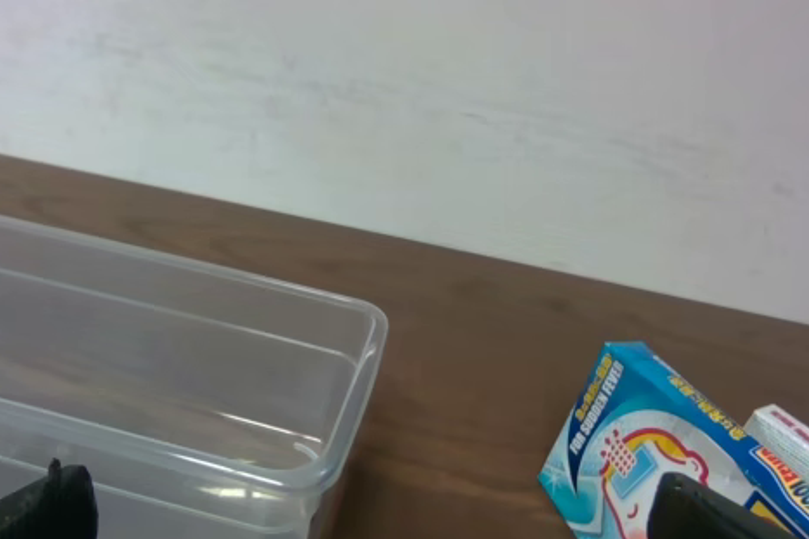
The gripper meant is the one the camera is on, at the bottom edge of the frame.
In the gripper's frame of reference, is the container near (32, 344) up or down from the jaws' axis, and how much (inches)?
3.4 down
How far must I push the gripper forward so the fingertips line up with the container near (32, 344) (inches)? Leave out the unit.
8.7
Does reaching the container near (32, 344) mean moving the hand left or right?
left
